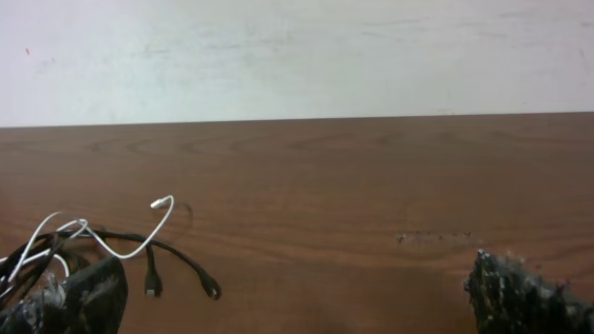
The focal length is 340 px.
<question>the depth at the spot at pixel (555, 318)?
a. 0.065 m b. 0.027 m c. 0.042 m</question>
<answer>a</answer>
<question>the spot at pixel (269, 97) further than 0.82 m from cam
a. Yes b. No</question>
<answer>b</answer>
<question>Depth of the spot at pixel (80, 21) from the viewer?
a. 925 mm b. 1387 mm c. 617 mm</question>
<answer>c</answer>
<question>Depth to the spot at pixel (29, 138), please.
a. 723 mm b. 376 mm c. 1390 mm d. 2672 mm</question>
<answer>a</answer>
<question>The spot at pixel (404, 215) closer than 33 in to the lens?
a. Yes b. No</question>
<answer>a</answer>
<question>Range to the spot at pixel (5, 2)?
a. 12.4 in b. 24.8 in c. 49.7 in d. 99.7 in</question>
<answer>b</answer>
